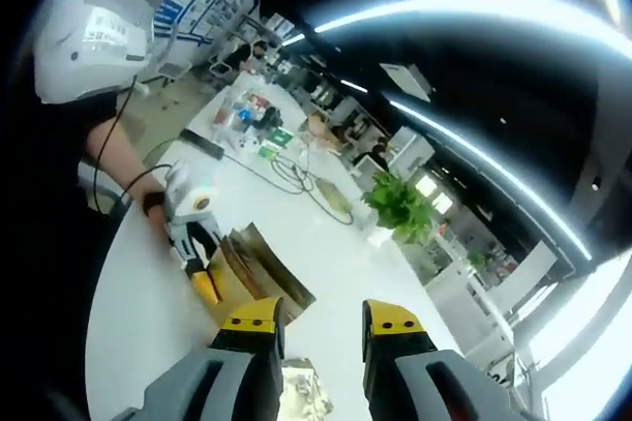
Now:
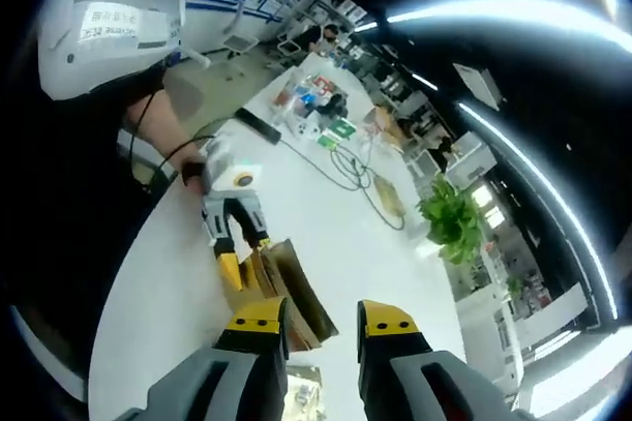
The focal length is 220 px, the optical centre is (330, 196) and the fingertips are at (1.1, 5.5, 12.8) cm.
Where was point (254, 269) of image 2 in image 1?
[229, 265]
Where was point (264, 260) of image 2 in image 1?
[235, 245]
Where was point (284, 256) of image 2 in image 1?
[254, 240]
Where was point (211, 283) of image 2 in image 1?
[187, 300]
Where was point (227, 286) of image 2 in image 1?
[204, 301]
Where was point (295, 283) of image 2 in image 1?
[270, 265]
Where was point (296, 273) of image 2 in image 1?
[269, 257]
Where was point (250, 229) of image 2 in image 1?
[212, 247]
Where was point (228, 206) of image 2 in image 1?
[190, 229]
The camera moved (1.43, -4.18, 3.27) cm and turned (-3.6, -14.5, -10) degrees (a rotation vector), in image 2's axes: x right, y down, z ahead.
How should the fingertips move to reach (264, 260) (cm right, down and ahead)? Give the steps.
Match in image 1: (235, 245)
Lens distortion: small
Corrected for the turn = (235, 245) rotated by (3.6, 14.5, 10) degrees = (291, 216)
Disparity in y = 216 - 260 = -44 px
Pixels from centre = 216 - 196 = 20 px
Depth = (focal length × move down - pixels from centre × move ahead) / disparity = (220 × (-4.18) - 20 × 3.27) / (-44) = (-919.6 - 65.4) / (-44) = -985 / (-44) = 22.4 cm
Right of the camera ≈ -7.1 cm
Down from the camera ≈ 6.9 cm
Offset = (right, down, depth) - fingertips = (-7.1, 6.9, 22.4) - (1.1, 5.5, 12.8) = (-8.2, 1.4, 9.6) cm
Between the fingers? no
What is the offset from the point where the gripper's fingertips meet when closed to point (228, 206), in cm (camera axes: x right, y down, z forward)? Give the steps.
Match in image 1: (190, 229)
Lens distortion: too large to triangulate
Estimated depth ≈ 29.5 cm
Right of the camera ≈ -14.8 cm
Down from the camera ≈ 1.4 cm
Offset = (right, down, depth) - fingertips = (-14.8, 1.4, 29.5) - (1.1, 5.5, 12.8) = (-15.9, -4.1, 16.7) cm
Between the fingers? no
